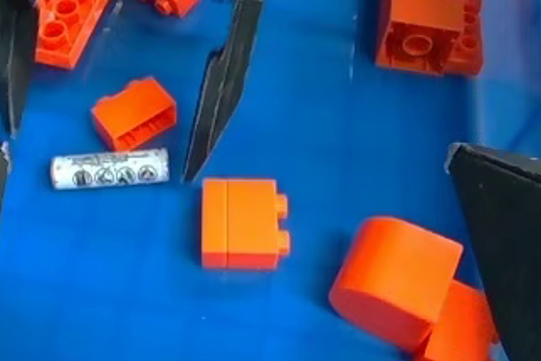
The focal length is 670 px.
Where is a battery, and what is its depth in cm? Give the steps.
Position in the image: (111, 172)
Endpoints: (51, 174), (168, 165)
Size in the image = √((168 - 51)² + (174 - 165)²) = 117 px
Actual size ≈ 4.2 cm
Distance = focal length · actual size / size in the image = 670 · 4.2 / 117 = 24.1 cm
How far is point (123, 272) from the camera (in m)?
0.231
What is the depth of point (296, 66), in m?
0.282
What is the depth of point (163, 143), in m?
0.258
